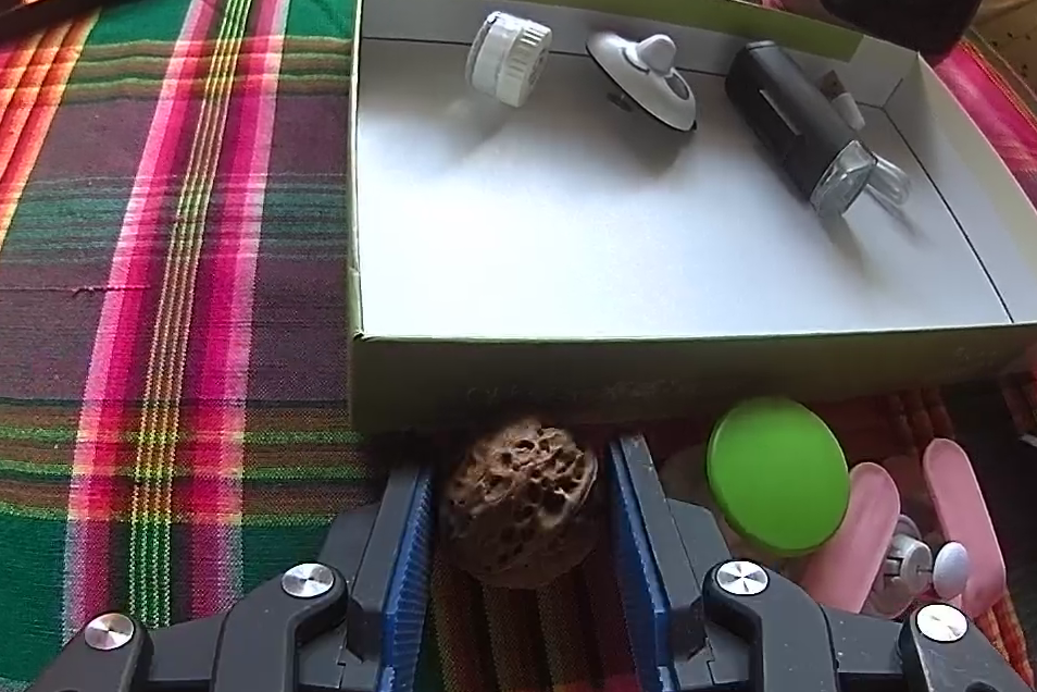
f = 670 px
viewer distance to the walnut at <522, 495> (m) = 0.103
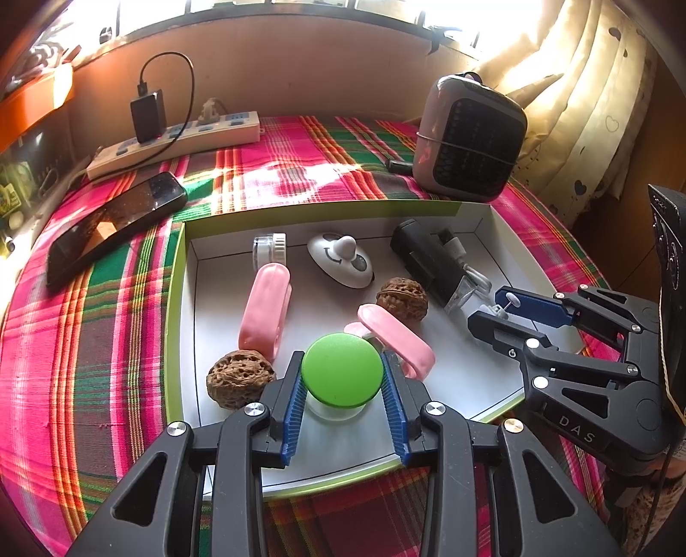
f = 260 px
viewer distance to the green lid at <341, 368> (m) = 0.101
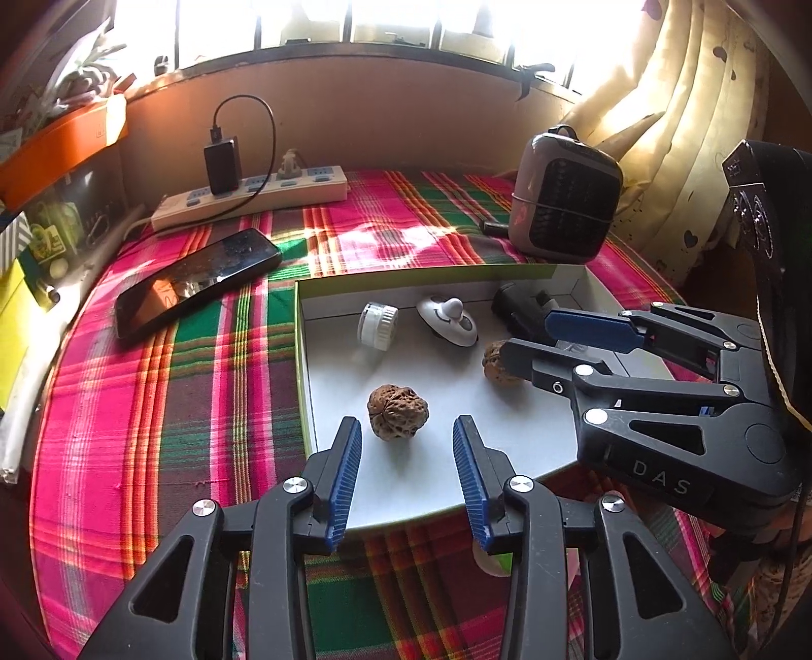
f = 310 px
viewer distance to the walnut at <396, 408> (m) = 0.138
